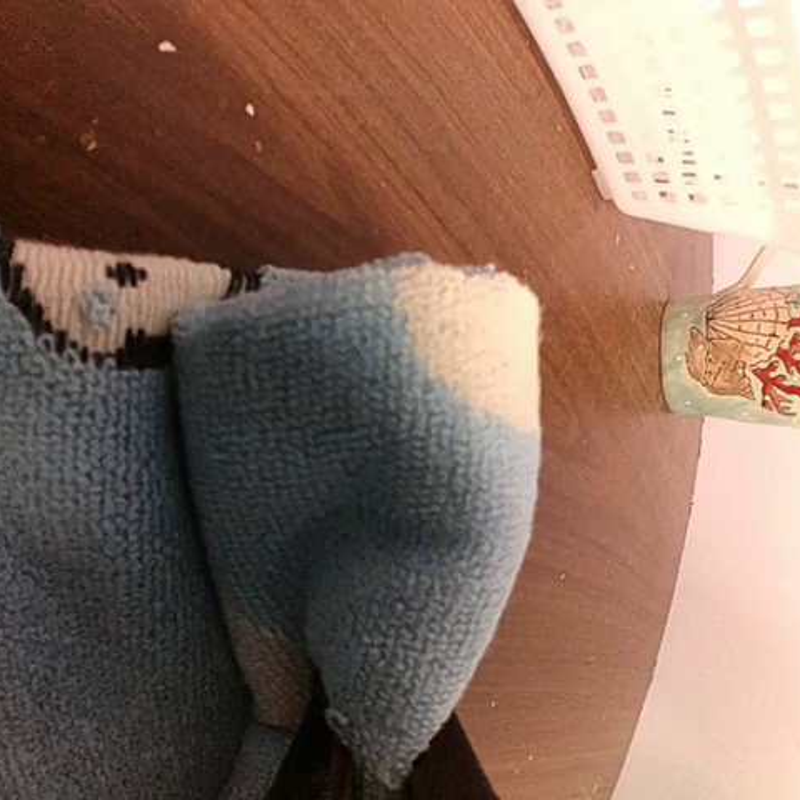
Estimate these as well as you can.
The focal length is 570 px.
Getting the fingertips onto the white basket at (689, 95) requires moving 11.1 centimeters to the right, 12.1 centimeters up and 12.9 centimeters forward.
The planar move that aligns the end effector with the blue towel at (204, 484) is 2.4 centimeters to the left and 4.7 centimeters up.
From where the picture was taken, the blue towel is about 7.3 centimeters away.
